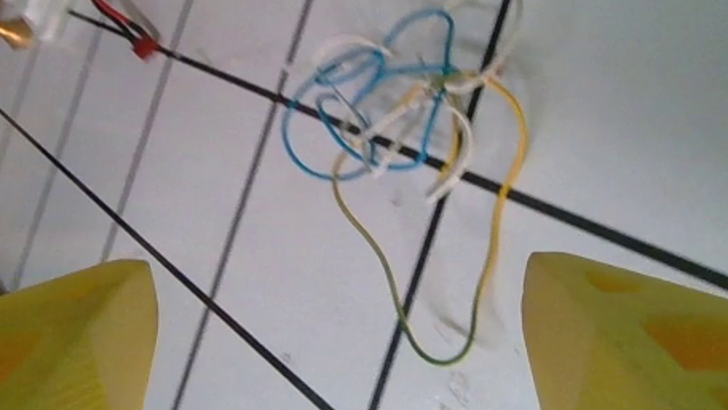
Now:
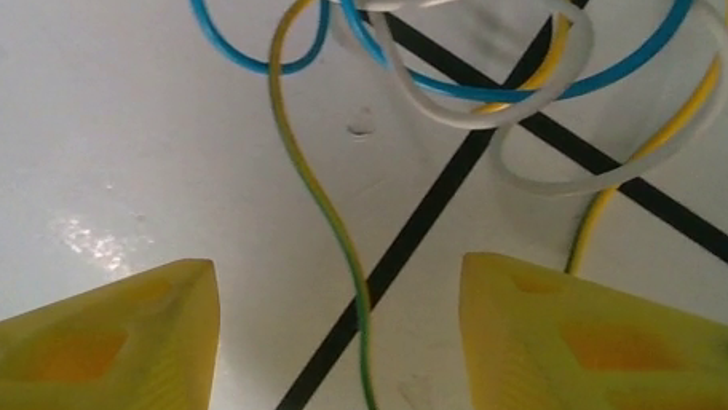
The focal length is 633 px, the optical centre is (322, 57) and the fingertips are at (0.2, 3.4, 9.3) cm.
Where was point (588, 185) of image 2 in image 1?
[492, 200]
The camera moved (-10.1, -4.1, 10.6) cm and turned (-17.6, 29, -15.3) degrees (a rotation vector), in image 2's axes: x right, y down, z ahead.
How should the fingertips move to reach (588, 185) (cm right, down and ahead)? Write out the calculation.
Match in image 1: (492, 200)
Lens distortion: small
With the camera's turn undone = (492, 200) rotated by (17.6, -29, 15.3) degrees = (149, -3)
Shift in x = 149 - 588 = -439 px
Pixels from centre = 149 - 322 = -173 px
Depth = (focal length * move right - pixels from centre * move ahead) / shift = (633 * (-10.1) - (-173) * 10.6) / (-439) = (-6393.3 - (-1833.8)) / (-439) = -4559.5 / (-439) = 10.4 cm
Right of the camera = (x - centre x) * depth / focal length = (588 - 322) * 10.4 / 633 = 4.4 cm
Down from the camera = (y - centre y) * depth / focal length = (185 - 57) * 10.4 / 633 = 2.1 cm
From the fingertips = (right, down, depth) - fingertips = (4.4, 2.1, 10.4) - (0.2, 3.4, 9.3) = (4.2, -1.3, 1.1) cm
Between the fingers? no
